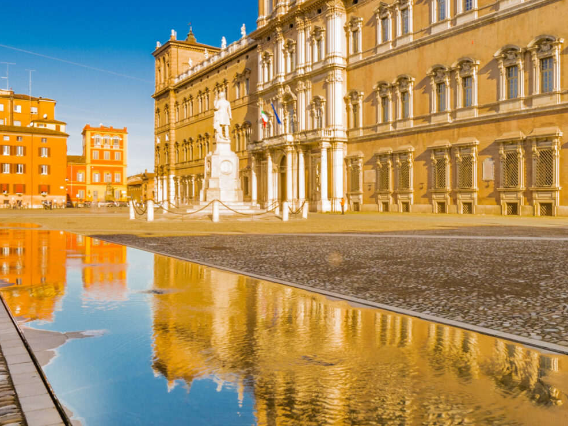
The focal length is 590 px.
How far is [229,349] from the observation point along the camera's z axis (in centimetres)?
481

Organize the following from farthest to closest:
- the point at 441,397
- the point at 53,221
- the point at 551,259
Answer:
the point at 53,221 → the point at 551,259 → the point at 441,397

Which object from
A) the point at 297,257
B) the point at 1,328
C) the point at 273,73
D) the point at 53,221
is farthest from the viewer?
the point at 273,73

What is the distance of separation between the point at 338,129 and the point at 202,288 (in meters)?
33.4

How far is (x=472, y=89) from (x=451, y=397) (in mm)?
29360

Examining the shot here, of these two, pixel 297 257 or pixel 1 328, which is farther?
pixel 297 257

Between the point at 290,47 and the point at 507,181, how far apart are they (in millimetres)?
23949

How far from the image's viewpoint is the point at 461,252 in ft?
38.6

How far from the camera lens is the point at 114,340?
534 cm

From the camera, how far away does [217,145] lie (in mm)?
33106

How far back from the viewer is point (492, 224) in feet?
71.7

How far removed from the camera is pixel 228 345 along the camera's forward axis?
16.1ft

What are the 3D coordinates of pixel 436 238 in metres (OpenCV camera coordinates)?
(4.38, 0.72, 16.09)

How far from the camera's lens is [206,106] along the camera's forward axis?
61943 millimetres

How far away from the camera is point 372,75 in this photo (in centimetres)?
3836

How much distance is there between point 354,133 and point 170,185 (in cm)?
3472

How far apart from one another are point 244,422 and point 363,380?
0.93 meters

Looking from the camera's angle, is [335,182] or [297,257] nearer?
[297,257]

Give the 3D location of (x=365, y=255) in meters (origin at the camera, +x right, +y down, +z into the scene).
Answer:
(1.74, 0.87, 11.85)

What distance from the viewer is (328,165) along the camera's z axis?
40922 millimetres

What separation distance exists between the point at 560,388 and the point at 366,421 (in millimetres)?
1275

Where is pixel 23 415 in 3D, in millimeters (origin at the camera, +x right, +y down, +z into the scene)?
(-1387, 1134, 3557)
